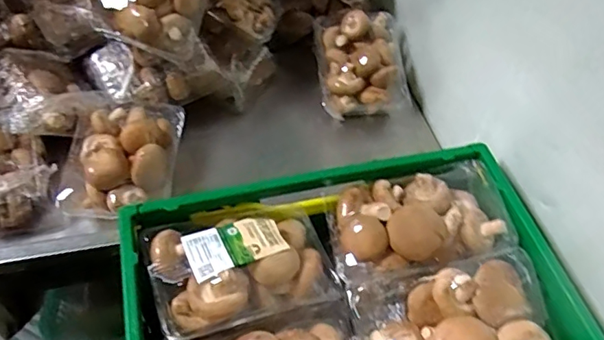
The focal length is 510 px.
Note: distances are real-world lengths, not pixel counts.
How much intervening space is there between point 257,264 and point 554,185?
305 mm

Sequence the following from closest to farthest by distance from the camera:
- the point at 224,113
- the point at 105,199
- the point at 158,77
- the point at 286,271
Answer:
the point at 286,271 → the point at 105,199 → the point at 158,77 → the point at 224,113

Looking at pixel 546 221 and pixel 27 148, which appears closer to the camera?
pixel 546 221

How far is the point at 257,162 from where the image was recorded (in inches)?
30.24

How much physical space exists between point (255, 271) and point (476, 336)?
7.83 inches

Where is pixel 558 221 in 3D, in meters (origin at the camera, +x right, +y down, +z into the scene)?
(0.255, 0.052, 0.510)

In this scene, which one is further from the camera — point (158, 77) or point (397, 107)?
point (397, 107)

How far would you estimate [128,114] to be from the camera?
637mm

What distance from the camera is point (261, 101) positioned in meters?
0.781

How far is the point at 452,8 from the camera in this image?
68.1 cm

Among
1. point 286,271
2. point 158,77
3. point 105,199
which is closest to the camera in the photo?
point 286,271

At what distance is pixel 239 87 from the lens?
0.714 meters

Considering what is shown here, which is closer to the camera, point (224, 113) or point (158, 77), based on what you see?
point (158, 77)

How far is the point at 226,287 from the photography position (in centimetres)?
45.9

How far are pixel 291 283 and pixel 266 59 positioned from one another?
1.357 ft

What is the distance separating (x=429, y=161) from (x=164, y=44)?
1.183 ft

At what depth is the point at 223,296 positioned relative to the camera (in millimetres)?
455

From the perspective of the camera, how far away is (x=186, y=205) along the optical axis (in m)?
0.506

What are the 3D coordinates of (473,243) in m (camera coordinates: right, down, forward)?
(0.168, 0.072, 0.502)

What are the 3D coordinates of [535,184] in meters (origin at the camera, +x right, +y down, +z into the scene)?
(0.248, 0.016, 0.545)

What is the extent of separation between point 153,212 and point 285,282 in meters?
0.145

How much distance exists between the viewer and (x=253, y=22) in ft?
2.385

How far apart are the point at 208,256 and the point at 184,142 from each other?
0.296 meters
